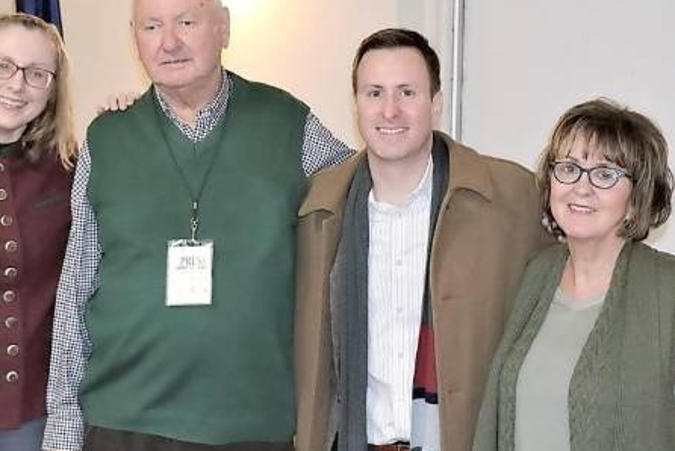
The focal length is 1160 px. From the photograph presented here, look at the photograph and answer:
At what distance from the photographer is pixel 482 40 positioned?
3.23 m

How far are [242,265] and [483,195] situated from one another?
1.49 feet

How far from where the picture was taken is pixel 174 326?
2101mm

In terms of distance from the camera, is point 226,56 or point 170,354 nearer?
point 170,354

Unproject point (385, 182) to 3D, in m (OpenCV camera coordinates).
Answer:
(0.09, -0.08, 2.12)

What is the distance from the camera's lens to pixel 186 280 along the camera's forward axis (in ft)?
6.90

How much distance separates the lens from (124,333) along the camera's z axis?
2126mm

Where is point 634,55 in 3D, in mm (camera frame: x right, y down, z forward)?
(756, -432, 2973)

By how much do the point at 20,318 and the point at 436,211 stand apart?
844 mm

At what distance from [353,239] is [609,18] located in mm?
1257

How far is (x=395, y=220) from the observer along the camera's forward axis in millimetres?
2111

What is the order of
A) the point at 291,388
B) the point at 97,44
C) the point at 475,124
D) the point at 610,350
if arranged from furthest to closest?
1. the point at 97,44
2. the point at 475,124
3. the point at 291,388
4. the point at 610,350

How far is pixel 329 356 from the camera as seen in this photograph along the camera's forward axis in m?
2.12

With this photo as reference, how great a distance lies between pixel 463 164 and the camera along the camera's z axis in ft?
6.81

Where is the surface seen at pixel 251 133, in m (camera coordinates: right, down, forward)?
(-0.16, -0.17, 2.20)

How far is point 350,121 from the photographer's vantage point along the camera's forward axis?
3.53 m

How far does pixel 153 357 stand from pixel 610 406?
0.82 m

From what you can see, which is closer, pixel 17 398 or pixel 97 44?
pixel 17 398

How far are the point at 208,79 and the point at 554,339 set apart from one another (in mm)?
811

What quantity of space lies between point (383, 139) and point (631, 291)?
19.8 inches

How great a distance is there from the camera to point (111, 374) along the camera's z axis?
216 cm

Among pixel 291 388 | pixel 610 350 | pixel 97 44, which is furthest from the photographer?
pixel 97 44
